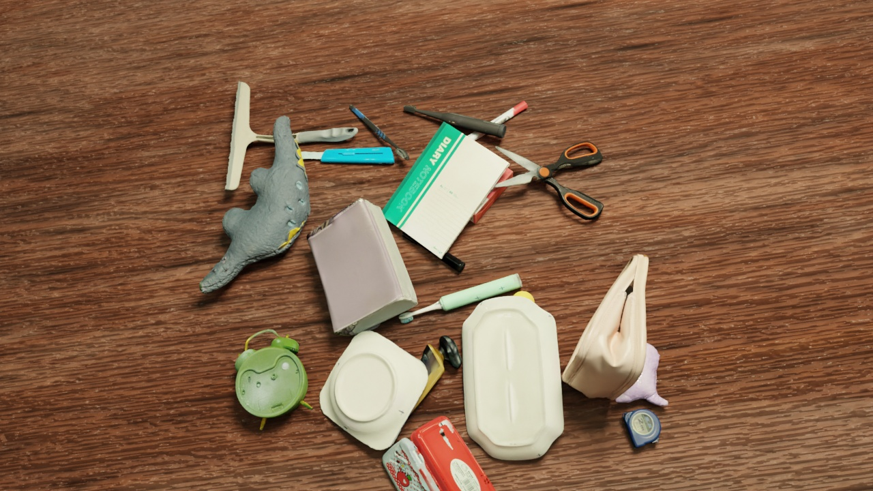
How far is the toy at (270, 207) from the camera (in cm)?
114.0
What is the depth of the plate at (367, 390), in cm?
102.8
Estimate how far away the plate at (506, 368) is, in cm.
101.6
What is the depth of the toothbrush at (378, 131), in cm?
122.1
